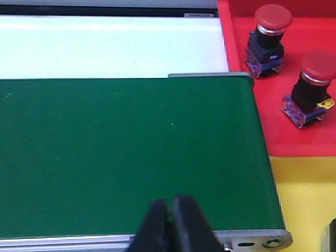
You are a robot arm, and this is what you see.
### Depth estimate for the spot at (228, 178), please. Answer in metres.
0.328 m.

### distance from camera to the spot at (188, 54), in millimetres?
509 mm.

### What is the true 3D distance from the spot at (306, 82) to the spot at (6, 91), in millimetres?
270 mm.

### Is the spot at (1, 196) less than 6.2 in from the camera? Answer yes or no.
No.

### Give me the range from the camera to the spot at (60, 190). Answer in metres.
0.318 m.

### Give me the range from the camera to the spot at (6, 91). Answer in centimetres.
37.1 cm.

